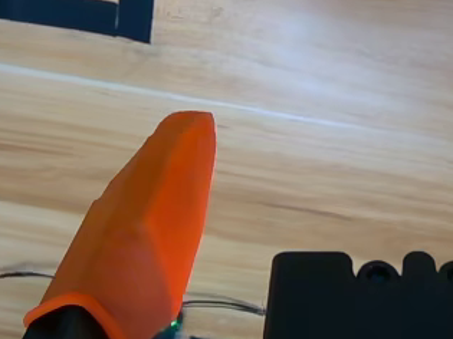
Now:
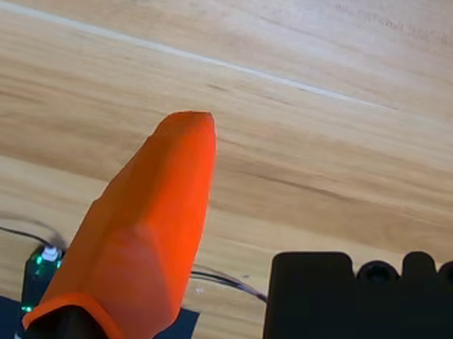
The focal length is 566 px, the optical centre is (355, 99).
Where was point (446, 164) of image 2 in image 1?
[432, 176]
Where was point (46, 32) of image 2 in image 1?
[75, 93]
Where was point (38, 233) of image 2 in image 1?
hidden
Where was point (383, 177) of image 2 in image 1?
[377, 194]
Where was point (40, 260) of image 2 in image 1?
hidden
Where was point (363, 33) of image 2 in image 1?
[342, 65]
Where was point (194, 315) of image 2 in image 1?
out of view
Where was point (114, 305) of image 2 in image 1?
on the gripper
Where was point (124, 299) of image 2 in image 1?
on the gripper
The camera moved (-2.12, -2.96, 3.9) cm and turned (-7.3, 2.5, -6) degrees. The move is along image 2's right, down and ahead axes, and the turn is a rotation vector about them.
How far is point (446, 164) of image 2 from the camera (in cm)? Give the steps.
In image 1: (432, 176)
Lens distortion: small
Corrected for the turn = (432, 176) rotated by (7.3, -2.5, 6) degrees = (402, 110)
Shift in y = 110 − 164 = -54 px
Pixels from centre = 110 − 99 = 11 px
Depth = (focal length × move down − pixels from centre × move ahead) ÷ shift = (566 × (-2.96) − 11 × 3.9) ÷ (-54) = (-1675.36 − 42.9) ÷ (-54) = -1718.26 ÷ (-54) = 31.8 cm
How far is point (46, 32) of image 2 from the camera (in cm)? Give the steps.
In image 1: (75, 93)
Lens distortion: small
Corrected for the turn = (75, 93) rotated by (7.3, -2.5, 6) degrees = (46, -12)
Shift in y = -12 − 32 = -44 px
Pixels from centre = -12 − 99 = -111 px
Depth = (focal length × move down − pixels from centre × move ahead) ÷ shift = (566 × (-2.96) − (-111) × 3.9) ÷ (-44) = (-1675.36 − (-432.9)) ÷ (-44) = -1242.46 ÷ (-44) = 28.2 cm
